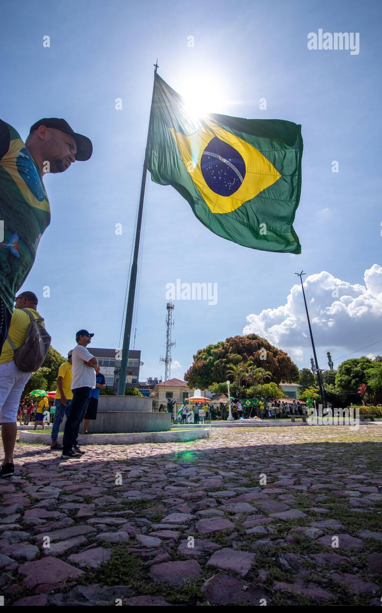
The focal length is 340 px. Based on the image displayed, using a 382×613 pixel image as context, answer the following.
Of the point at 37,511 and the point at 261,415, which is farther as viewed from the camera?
the point at 261,415

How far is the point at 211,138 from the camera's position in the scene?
9218 mm

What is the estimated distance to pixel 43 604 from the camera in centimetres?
132

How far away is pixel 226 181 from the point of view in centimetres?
892

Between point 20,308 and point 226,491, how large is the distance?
3.17 m

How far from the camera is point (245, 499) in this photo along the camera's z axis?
285 centimetres

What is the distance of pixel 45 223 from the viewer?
2144mm

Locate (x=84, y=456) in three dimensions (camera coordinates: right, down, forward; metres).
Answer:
(-1.71, 2.43, 5.37)

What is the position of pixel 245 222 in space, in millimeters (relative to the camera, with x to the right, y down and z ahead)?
(1408, -2184, 8774)

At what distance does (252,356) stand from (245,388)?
591 cm

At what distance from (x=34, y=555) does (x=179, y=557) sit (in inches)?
30.5

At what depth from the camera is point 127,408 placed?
30.8ft

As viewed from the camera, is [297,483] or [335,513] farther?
[297,483]

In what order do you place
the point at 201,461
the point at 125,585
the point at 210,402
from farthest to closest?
1. the point at 210,402
2. the point at 201,461
3. the point at 125,585

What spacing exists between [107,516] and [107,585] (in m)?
1.03

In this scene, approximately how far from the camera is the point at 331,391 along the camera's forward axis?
46712 millimetres

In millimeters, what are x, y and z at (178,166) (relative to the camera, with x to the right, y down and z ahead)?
(-329, -3782, 9177)

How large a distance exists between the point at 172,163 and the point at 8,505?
28.5 feet

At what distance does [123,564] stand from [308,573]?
900 millimetres

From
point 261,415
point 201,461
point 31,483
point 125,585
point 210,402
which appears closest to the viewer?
point 125,585

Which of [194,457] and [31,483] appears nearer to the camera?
[31,483]

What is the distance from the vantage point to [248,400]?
3240 cm

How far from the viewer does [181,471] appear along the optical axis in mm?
4265
